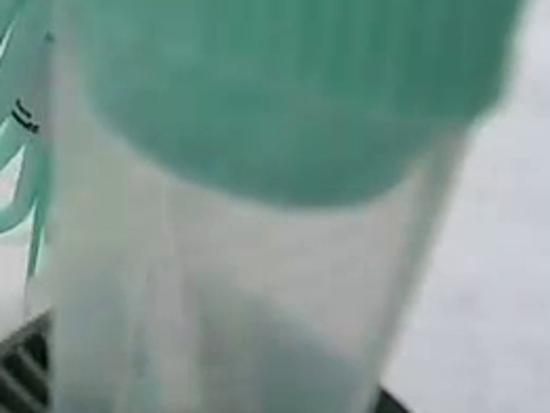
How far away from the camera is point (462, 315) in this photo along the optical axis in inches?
9.31

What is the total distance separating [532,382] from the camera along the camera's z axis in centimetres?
22.7

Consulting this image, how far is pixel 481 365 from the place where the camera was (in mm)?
230

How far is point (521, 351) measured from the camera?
23.1 centimetres
